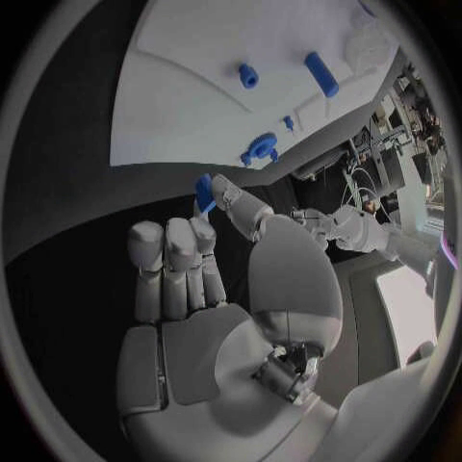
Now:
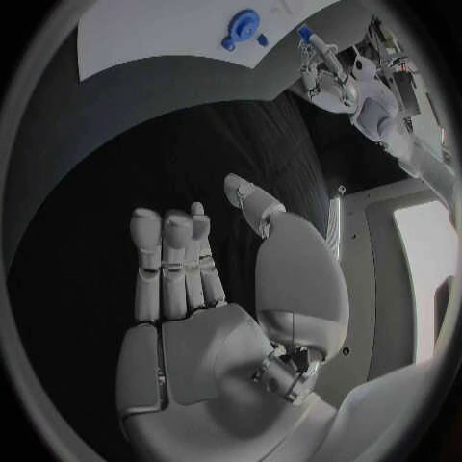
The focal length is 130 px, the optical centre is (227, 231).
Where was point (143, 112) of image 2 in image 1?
[160, 194]
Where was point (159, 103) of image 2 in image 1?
[175, 190]
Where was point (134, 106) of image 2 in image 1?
[153, 190]
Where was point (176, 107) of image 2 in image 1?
[188, 193]
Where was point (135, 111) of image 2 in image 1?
[153, 193]
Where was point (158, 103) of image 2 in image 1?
[174, 190]
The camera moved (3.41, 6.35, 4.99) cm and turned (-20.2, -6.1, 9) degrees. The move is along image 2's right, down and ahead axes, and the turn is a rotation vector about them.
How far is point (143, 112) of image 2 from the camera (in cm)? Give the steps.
In image 1: (160, 194)
Lens distortion: too large to triangulate
Depth ≈ 19.1 cm
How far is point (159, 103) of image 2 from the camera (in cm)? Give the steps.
In image 1: (175, 190)
Lens distortion: too large to triangulate
Depth ≈ 20.2 cm
